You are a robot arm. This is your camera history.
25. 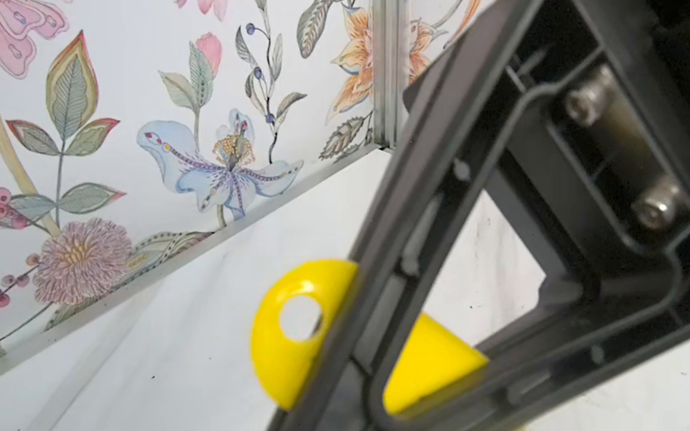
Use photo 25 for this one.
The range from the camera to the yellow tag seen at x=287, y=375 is 0.085 m.
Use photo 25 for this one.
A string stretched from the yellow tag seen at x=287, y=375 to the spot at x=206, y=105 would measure 0.617 m.
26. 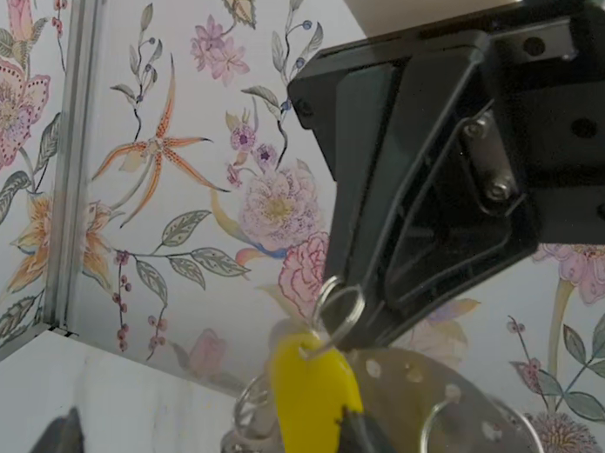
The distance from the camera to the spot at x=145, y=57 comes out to 0.816 m.
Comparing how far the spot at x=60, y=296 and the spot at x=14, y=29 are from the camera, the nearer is the spot at x=14, y=29.
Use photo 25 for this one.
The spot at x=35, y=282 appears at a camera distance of 0.592 m.
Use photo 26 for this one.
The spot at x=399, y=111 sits 0.172 m from the camera.
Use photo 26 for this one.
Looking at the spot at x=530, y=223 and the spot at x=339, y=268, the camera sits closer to the spot at x=339, y=268.
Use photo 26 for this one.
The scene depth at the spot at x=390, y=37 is 0.200 m.
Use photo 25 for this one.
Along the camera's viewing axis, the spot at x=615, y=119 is 0.086 m out.
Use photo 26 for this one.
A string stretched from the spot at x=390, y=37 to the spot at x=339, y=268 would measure 0.085 m.
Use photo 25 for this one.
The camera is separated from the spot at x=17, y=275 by 0.577 m.
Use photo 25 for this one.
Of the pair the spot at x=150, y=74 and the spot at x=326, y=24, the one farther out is the spot at x=326, y=24.
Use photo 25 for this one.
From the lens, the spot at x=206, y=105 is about 0.673 m away.
